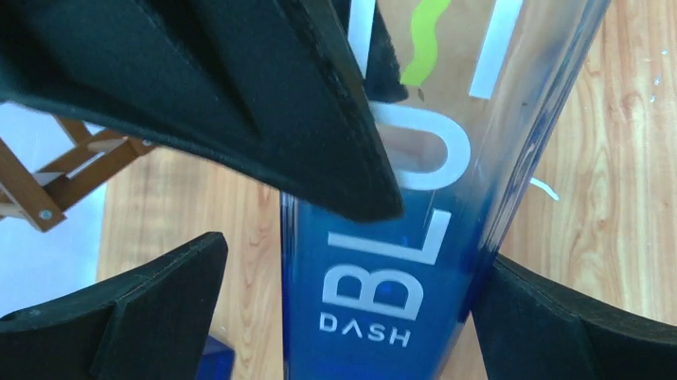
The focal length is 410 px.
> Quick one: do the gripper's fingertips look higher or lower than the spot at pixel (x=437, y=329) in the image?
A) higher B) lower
A)
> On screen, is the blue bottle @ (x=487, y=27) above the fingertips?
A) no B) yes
B)
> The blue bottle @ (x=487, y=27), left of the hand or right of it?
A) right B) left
A)
